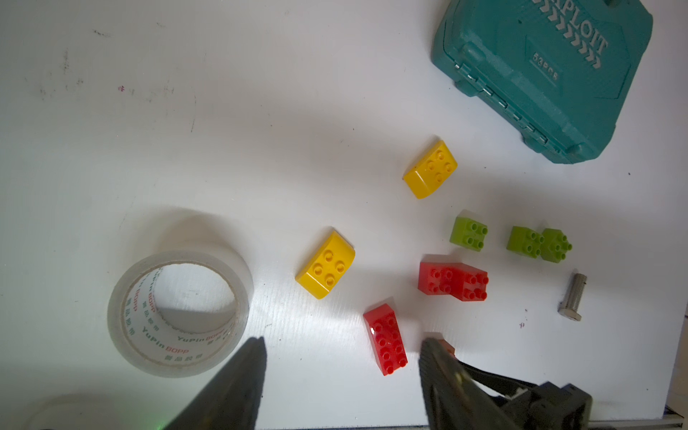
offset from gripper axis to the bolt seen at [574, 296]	0.339 meters right / 0.171 meters down
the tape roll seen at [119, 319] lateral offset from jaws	0.159 meters left
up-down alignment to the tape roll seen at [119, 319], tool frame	0.050 meters down
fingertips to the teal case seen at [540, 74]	0.207 meters right / 0.098 meters up / 0.225 meters forward
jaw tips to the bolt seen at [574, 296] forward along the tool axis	0.201 meters
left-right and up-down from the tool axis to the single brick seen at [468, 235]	0.146 meters right / 0.059 meters down
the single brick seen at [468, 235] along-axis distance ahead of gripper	0.178 meters
